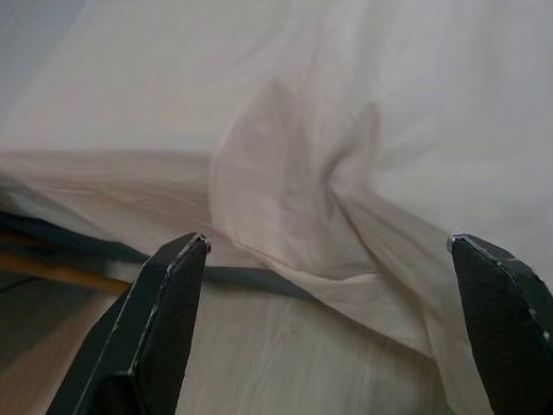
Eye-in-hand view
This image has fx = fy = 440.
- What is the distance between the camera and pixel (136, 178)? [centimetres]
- Maybe 47.9 centimetres.
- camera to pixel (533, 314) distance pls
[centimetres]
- I'd estimate 7.5 centimetres.
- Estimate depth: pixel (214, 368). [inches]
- The camera is 30.5 inches from pixel (214, 368).
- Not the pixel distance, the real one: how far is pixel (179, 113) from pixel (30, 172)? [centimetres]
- 27.0 centimetres or so.
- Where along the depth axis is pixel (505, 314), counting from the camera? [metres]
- About 0.083 metres.
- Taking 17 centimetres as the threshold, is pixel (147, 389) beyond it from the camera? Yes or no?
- no
